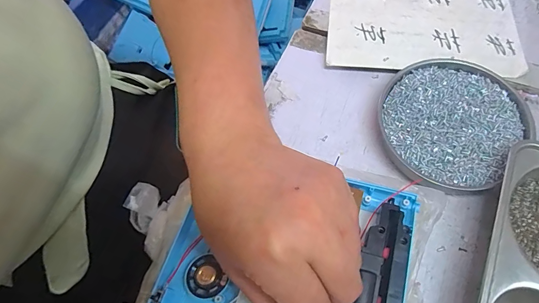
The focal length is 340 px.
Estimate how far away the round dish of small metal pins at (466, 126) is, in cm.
32.5
